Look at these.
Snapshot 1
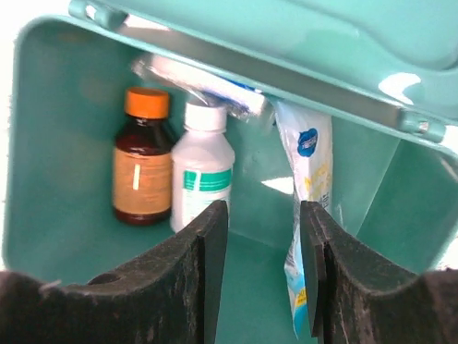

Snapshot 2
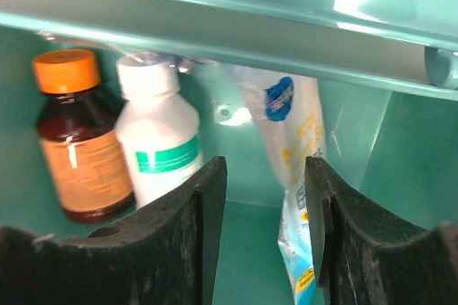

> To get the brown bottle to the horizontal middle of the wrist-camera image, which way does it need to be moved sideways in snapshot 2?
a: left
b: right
b: right
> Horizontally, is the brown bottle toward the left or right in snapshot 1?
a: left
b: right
a: left
